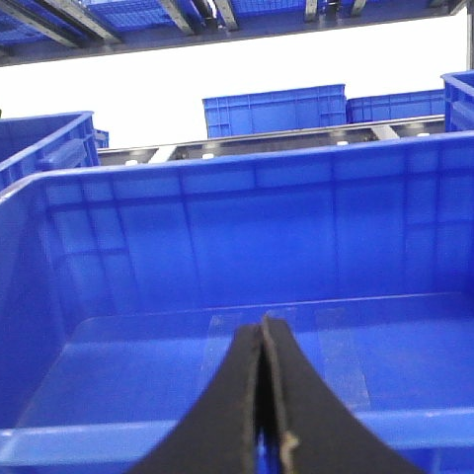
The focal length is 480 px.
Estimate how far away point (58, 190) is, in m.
0.454
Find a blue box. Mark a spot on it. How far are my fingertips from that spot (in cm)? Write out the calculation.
Where the fingertips would meet: at (265, 359), depth ≈ 11.7 cm
Blue box: at (311, 108), depth ≈ 148.2 cm
Forward = object depth - fingertip depth = 148.2 - 11.7 = 136.5 cm
Right of the fingertips ≈ 17.6 cm
Down from the fingertips ≈ -39.0 cm
Straight-line distance = sqrt(forward^2 + right^2 + down^2) = sqrt(136.5^2 + 17.6^2 + (-39.0)^2) = 143.0 cm
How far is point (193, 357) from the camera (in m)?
0.446
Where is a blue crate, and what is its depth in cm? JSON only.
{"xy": [410, 257], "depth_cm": 46.8}
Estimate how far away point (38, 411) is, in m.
0.398
